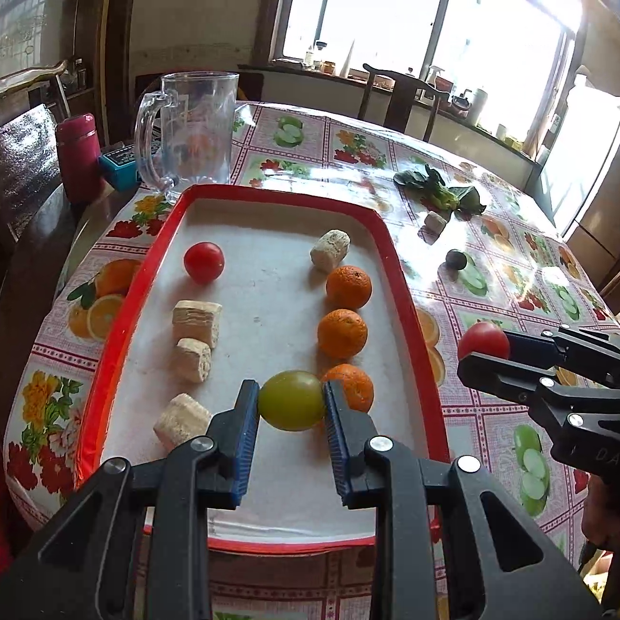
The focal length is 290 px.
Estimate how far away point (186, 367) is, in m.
0.165
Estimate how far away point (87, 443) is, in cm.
11.7
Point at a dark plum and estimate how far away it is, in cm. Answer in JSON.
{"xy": [456, 259], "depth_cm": 29.8}
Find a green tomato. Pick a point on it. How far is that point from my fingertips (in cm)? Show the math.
Where the fingertips would meet: at (289, 389), depth ~ 13.1 cm
Green tomato: at (290, 401), depth ~ 10.8 cm
Forward = object depth - fingertip depth = 10.8 - 13.1 = -2.3 cm
Right of the fingertips ~ 0.1 cm
Down from the fingertips ~ -0.1 cm
Total distance = sqrt(forward**2 + right**2 + down**2) = sqrt((-2.3)**2 + 0.1**2 + (-0.1)**2) = 2.3 cm
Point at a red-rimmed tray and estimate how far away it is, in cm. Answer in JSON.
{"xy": [395, 269], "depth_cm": 24.8}
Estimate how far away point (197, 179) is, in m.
0.282
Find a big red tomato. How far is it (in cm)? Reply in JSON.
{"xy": [483, 340], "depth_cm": 12.9}
